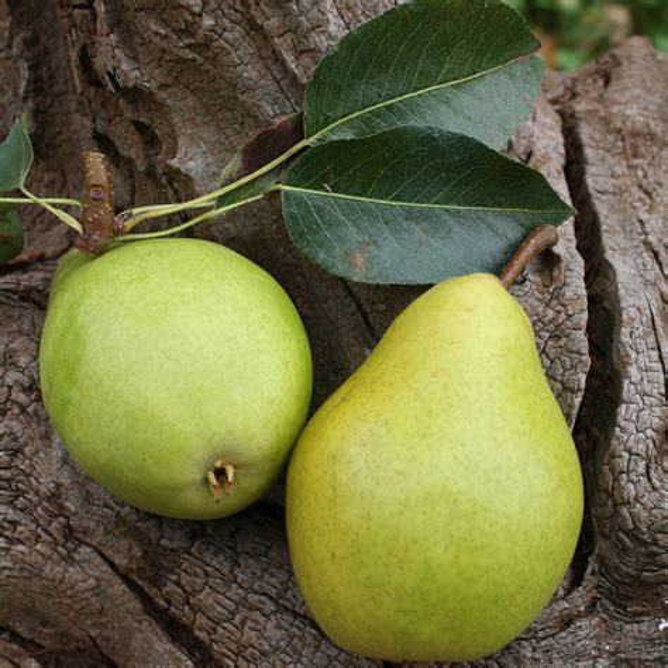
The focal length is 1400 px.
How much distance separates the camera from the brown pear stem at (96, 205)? 36 cm
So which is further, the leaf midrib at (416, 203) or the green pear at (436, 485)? the leaf midrib
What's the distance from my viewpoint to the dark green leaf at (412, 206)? 37 cm
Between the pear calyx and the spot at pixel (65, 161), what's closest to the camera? the pear calyx
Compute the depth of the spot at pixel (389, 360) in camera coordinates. 35 cm
